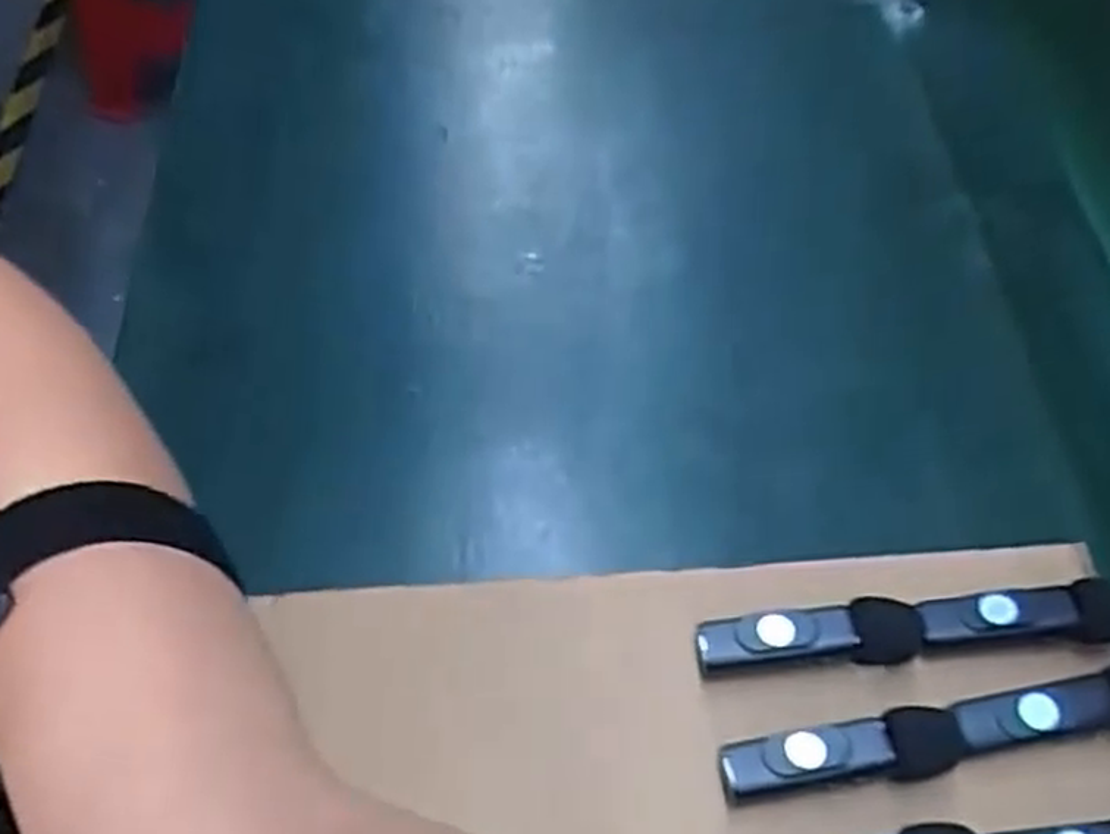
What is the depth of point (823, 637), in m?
0.312
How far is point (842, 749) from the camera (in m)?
0.291
